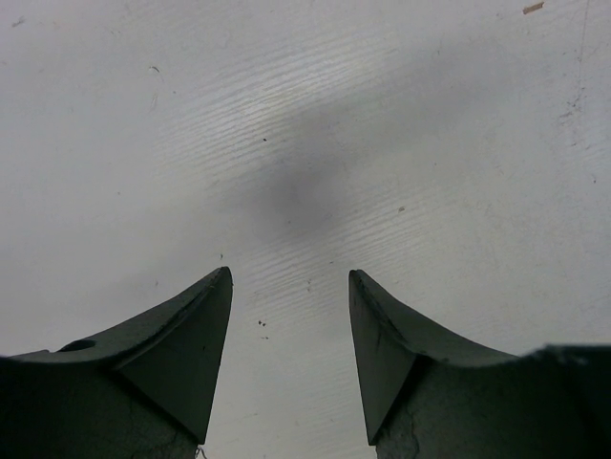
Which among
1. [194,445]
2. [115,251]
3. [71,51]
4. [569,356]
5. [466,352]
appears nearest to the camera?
[569,356]

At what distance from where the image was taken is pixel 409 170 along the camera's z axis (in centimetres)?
21.4

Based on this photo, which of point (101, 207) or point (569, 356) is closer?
point (569, 356)

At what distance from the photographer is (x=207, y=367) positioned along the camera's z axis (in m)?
0.11

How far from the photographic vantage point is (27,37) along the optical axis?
197mm

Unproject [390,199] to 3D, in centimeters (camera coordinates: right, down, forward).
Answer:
(5.1, -2.0, 21.9)

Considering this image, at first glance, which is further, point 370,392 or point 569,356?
point 370,392

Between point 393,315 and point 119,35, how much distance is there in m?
0.20

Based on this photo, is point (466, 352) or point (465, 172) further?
point (465, 172)

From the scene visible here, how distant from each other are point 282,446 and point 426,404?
24.9 cm

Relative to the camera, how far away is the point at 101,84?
0.20 metres

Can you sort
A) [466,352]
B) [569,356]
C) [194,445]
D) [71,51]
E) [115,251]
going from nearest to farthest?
[569,356]
[466,352]
[194,445]
[71,51]
[115,251]

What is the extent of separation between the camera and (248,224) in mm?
224

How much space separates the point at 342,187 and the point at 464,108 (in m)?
0.08

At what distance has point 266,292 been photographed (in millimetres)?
236

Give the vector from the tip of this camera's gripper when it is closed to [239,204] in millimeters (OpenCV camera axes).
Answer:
(-33, -34, 71)

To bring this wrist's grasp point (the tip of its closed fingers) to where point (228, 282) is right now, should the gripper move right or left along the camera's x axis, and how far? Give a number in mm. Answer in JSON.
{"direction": "left", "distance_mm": 24}

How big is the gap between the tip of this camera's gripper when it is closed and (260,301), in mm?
95

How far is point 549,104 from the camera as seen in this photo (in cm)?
20.3

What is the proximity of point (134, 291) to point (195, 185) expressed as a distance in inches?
3.16

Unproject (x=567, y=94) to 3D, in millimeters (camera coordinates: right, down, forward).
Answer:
(143, -76, 201)

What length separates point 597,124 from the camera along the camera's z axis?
20.6cm

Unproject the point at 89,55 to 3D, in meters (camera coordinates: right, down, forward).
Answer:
(-0.115, -0.095, 0.199)

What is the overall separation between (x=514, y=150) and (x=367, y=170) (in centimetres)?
8.3

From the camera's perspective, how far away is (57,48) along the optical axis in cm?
19.8

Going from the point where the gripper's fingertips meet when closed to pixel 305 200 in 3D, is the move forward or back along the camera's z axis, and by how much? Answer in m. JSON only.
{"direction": "forward", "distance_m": 0.070}

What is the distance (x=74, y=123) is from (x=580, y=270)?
1.026 ft
